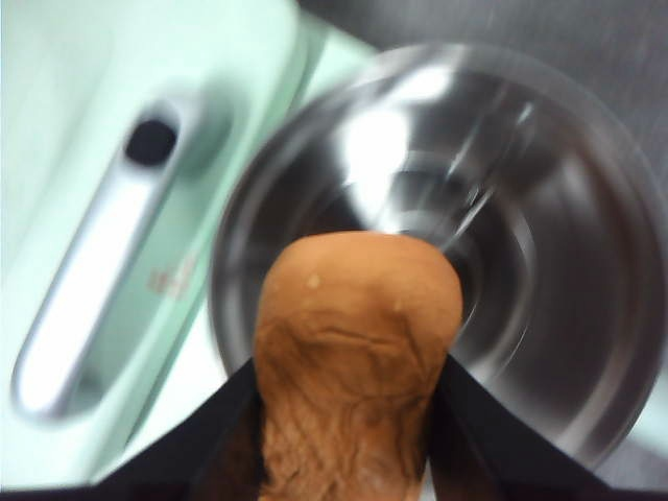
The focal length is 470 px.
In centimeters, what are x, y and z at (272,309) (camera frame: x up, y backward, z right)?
(-1.2, -9.7, -1.4)

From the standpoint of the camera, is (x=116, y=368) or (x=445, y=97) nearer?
(x=445, y=97)

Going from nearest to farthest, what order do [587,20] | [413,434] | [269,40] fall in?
1. [413,434]
2. [269,40]
3. [587,20]

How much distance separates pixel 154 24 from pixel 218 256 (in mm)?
108

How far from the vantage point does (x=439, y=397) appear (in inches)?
3.55

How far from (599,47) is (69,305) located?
0.324 m

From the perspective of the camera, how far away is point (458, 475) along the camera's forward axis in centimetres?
7.6

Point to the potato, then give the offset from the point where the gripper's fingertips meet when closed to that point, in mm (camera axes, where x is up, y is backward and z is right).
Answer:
(355, 334), offset (14, 35, 1)

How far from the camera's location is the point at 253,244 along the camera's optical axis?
0.176m

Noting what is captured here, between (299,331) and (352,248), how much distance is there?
2.1 centimetres

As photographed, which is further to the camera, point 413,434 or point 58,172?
point 58,172

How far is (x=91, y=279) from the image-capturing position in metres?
0.183

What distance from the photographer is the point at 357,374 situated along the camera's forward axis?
0.086 m

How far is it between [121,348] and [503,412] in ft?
0.598

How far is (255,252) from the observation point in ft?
0.581

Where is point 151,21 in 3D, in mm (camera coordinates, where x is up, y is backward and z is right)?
(96, -200, -80)

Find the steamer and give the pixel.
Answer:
(522, 262)

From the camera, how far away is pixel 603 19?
29.4 cm

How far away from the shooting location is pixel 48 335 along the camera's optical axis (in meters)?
0.179
